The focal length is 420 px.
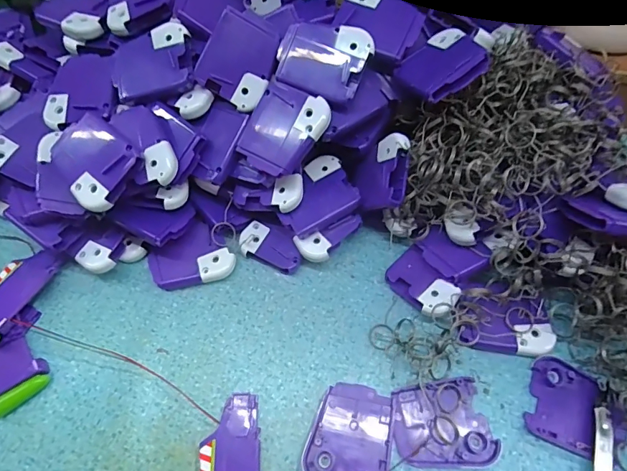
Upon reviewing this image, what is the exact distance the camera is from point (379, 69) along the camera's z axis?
30.6 cm

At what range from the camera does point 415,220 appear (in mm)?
319

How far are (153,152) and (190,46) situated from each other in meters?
0.090

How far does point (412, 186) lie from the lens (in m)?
0.297

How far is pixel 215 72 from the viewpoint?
1.001 ft

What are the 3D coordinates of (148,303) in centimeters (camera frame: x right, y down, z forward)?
(-12.7, 5.2, 32.4)

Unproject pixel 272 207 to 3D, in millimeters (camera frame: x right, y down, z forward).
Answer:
(-30, -21, 310)

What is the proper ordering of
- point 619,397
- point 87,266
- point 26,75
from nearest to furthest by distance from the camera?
point 619,397 < point 87,266 < point 26,75

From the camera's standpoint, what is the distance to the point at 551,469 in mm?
262

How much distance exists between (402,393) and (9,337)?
10.95 inches

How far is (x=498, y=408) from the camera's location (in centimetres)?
28.0

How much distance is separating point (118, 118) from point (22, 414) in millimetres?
216

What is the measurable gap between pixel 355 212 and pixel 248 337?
0.123 metres

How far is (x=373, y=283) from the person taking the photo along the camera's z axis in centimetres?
32.4

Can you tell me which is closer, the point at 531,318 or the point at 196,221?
the point at 531,318

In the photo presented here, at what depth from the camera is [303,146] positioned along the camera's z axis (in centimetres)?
29.1

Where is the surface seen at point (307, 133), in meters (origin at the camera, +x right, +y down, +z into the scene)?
(-0.004, -0.070, 0.291)

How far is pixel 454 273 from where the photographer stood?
0.294 m

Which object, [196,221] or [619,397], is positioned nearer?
[619,397]

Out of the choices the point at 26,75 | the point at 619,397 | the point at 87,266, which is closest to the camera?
the point at 619,397

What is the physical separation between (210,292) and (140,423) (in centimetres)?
9.9

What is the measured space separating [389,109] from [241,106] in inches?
4.43
